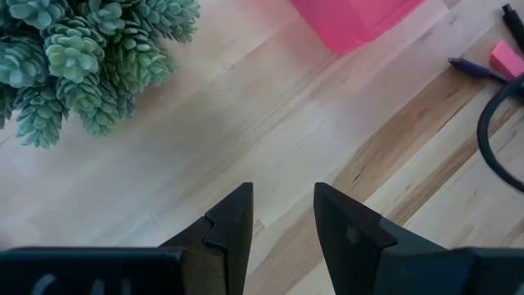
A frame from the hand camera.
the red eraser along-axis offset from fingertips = 20.6cm
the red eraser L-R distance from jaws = right by 25.3cm
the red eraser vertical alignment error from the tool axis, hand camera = up by 4.9cm
